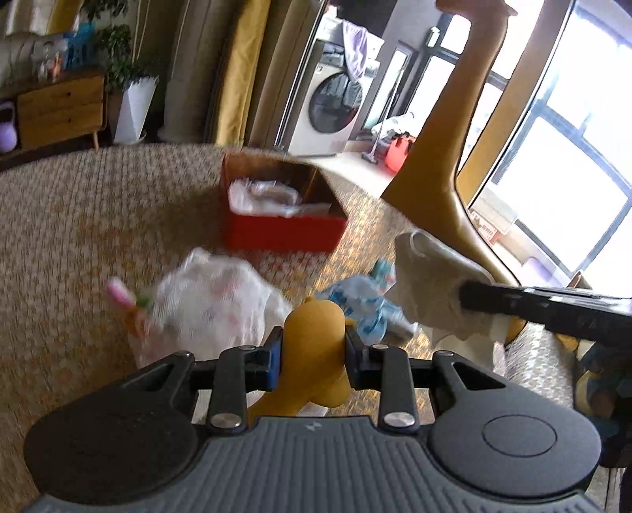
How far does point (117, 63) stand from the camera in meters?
1.013

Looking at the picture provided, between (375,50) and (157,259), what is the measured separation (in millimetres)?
2072

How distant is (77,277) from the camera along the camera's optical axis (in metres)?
0.285

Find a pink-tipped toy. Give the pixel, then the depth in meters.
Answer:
[122, 293], 0.207 meters

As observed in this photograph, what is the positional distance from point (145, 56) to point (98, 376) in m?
1.730

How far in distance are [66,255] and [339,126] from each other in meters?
2.010

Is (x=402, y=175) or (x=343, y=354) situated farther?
(x=402, y=175)

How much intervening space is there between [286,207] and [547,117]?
2433 millimetres

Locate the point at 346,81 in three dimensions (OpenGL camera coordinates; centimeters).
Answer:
(21.6, 118.9, -166.9)

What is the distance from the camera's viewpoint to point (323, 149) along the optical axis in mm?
2043

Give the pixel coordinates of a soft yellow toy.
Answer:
[316,336]

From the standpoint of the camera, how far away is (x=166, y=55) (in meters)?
1.230

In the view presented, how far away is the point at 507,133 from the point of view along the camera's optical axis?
0.780 metres

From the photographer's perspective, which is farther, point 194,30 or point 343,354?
point 194,30

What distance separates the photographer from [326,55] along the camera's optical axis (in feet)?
4.682

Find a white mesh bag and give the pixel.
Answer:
(213, 299)

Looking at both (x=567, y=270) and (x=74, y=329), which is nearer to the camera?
(x=74, y=329)

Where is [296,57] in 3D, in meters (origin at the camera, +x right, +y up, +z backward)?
(-0.086, 1.084, -1.286)

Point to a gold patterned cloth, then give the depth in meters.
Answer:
[99, 220], 0.359 meters

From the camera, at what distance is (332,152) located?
214.1 cm

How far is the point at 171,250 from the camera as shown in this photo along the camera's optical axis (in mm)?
370
